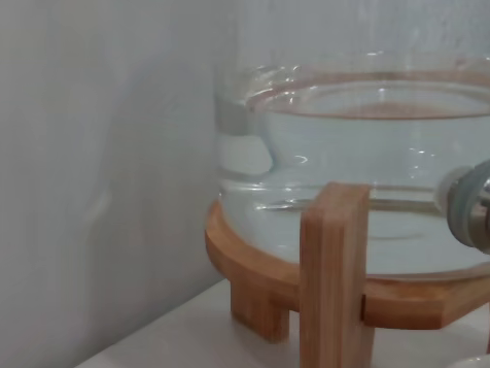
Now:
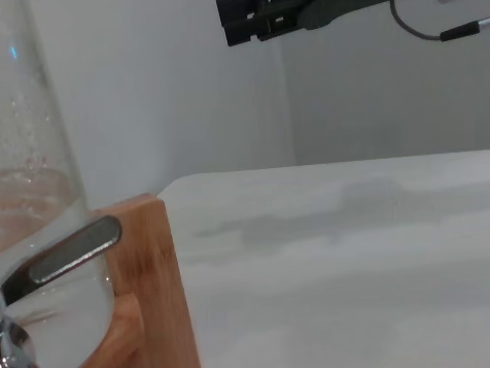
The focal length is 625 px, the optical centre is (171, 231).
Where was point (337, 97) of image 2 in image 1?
out of view
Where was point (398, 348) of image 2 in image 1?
out of view
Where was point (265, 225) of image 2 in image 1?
out of view
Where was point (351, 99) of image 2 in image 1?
out of view
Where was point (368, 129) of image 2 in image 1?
out of view
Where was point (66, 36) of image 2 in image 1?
out of view
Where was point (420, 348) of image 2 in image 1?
out of view
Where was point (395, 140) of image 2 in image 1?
out of view
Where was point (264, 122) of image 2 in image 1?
out of view
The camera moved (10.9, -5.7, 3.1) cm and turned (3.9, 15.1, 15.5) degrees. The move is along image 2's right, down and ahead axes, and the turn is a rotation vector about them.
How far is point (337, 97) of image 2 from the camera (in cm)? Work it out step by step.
In image 1: out of view, so can't triangulate
Depth by eye ~ 117.5 cm
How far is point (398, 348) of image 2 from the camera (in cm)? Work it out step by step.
In image 1: out of view, so can't triangulate
Depth by eye ~ 37.6 cm
